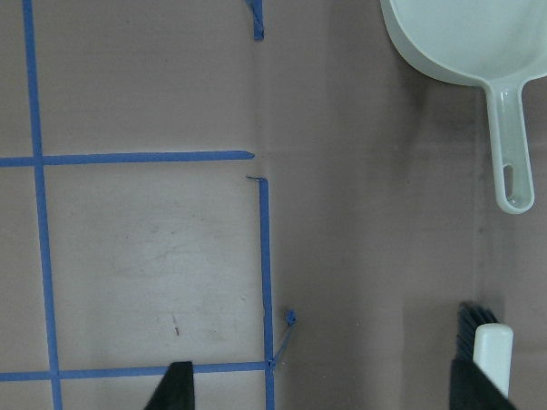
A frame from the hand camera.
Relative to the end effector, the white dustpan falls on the right.
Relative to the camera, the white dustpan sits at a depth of 45.2 cm.
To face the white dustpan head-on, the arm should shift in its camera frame up.
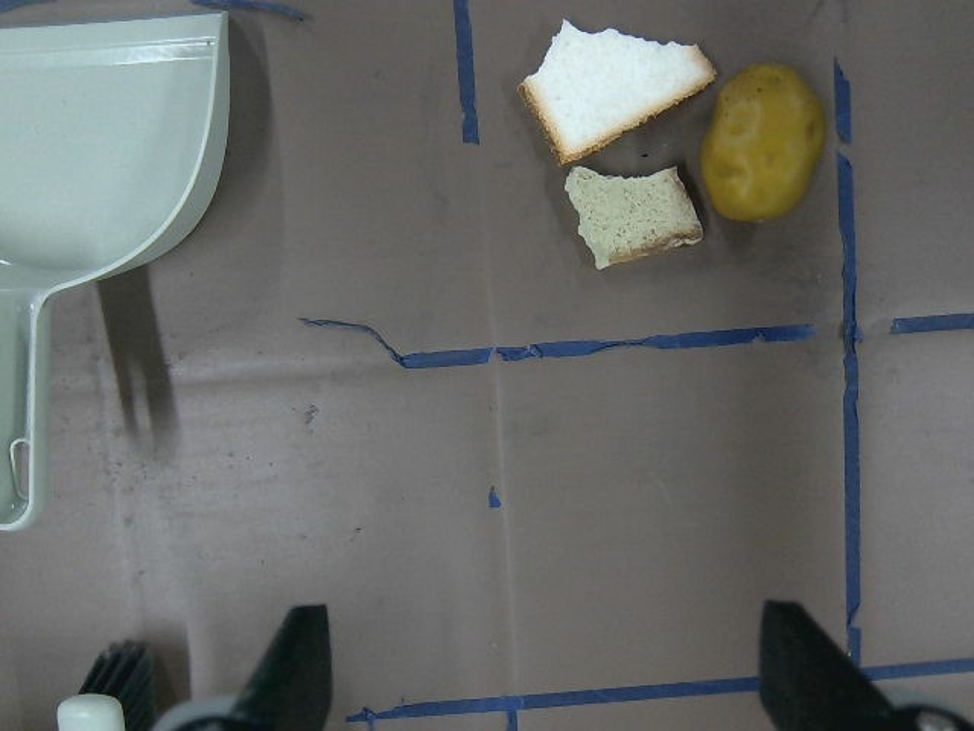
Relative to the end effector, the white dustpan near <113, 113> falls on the left.
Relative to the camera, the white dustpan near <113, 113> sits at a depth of 44.1 cm.
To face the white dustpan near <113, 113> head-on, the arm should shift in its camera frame up.
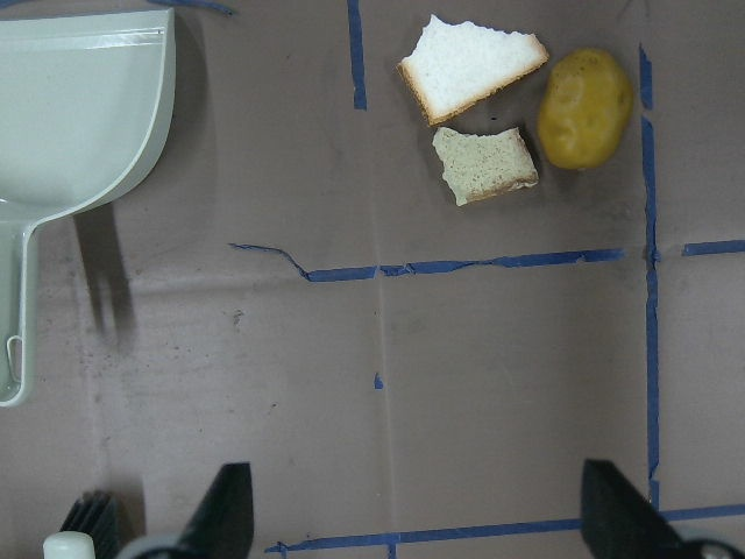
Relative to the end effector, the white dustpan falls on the left.
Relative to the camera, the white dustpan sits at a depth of 43.9 cm.
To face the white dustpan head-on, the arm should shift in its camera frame up.
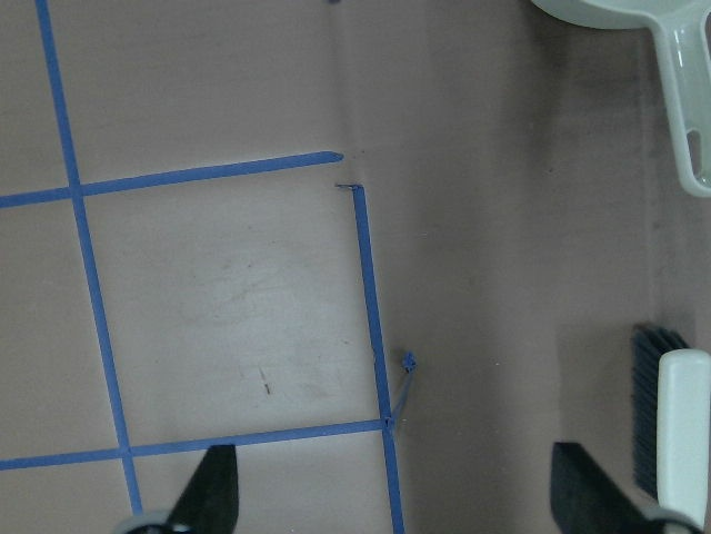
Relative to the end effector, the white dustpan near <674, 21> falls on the right.
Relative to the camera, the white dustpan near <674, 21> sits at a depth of 35.3 cm.
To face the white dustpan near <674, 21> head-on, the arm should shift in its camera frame up.
